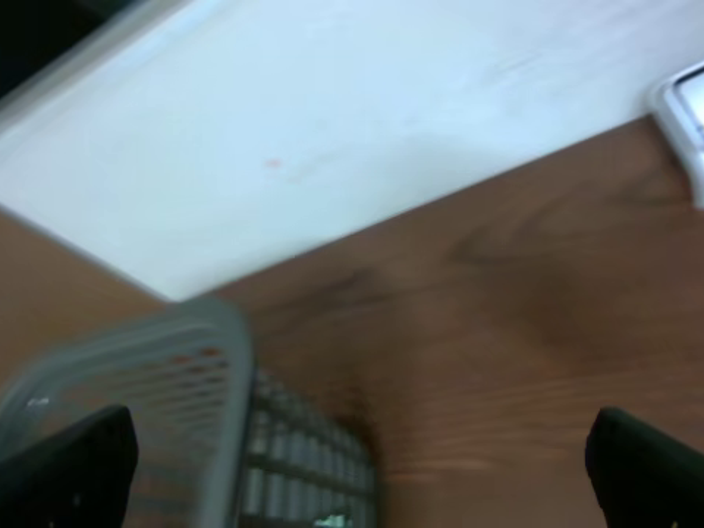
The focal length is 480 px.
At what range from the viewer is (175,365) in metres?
0.39

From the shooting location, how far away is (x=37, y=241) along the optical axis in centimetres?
65.2

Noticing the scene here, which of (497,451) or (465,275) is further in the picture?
(465,275)

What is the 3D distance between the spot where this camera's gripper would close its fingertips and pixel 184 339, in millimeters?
288

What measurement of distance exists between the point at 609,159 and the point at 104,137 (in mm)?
592

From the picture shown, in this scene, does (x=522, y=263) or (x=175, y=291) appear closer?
(x=522, y=263)

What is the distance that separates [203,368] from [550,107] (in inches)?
18.20

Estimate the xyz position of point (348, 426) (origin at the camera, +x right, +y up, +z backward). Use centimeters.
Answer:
(-0.4, -18.9, -55.4)

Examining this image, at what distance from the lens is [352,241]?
2.286 feet

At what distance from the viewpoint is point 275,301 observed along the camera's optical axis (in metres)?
0.72

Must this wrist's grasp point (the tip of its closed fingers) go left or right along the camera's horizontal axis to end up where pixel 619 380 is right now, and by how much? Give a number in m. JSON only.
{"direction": "right", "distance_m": 0.249}

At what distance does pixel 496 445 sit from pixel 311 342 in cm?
27.4

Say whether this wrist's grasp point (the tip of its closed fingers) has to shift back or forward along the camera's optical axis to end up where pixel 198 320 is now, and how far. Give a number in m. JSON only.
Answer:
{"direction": "forward", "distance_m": 0.246}

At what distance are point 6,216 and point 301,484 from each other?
0.55m

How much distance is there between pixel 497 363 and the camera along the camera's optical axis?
0.50m

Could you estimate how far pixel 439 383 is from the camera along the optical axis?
1.716 feet

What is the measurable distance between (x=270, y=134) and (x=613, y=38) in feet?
1.24

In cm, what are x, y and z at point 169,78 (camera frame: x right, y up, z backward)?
(-19.2, 19.5, -50.1)

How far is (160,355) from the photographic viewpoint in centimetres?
37.6

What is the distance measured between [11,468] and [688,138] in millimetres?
547

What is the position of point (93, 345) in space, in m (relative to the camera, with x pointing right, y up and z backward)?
(-0.211, -0.066, -0.388)

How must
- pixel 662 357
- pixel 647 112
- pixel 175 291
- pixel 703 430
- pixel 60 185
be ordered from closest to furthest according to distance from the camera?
pixel 703 430 → pixel 662 357 → pixel 647 112 → pixel 60 185 → pixel 175 291

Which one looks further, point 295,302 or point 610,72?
point 295,302

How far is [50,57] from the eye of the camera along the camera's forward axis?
510 mm

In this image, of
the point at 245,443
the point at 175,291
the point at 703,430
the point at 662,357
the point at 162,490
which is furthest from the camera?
the point at 175,291

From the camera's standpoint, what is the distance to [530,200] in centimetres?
58.0

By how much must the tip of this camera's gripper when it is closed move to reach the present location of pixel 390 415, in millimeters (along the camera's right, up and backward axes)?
(44, -137, -438)
